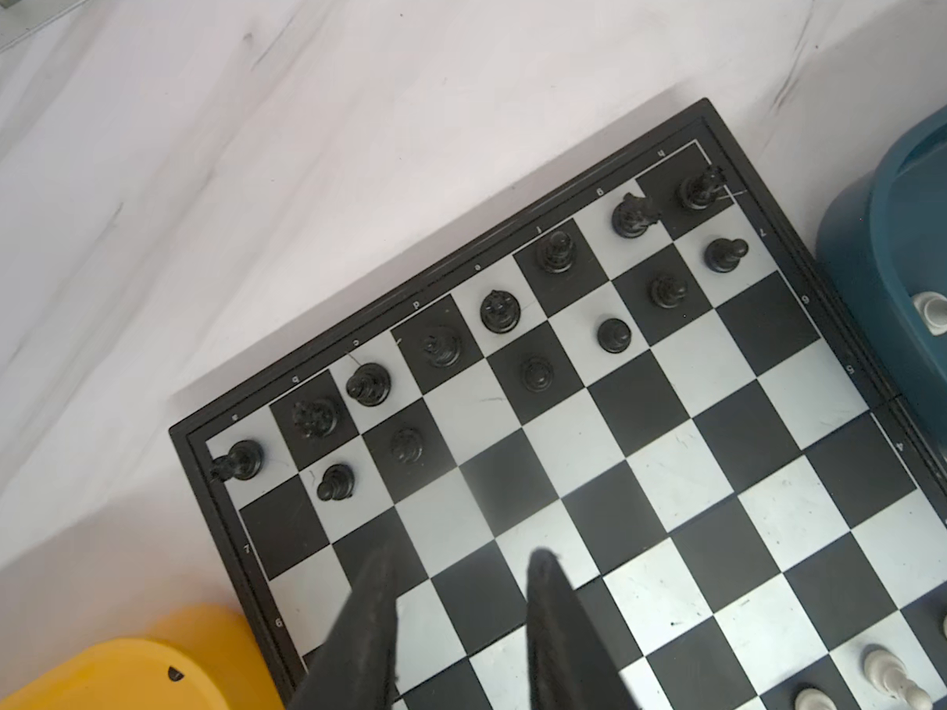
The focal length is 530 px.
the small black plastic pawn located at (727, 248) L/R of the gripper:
right
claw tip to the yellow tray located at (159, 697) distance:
27.5 centimetres
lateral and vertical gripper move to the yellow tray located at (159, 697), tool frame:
left by 15.3 centimetres; down by 21.0 centimetres
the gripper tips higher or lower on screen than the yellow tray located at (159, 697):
higher
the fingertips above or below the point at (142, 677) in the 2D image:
above
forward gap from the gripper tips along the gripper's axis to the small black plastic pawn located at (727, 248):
16.2 centimetres
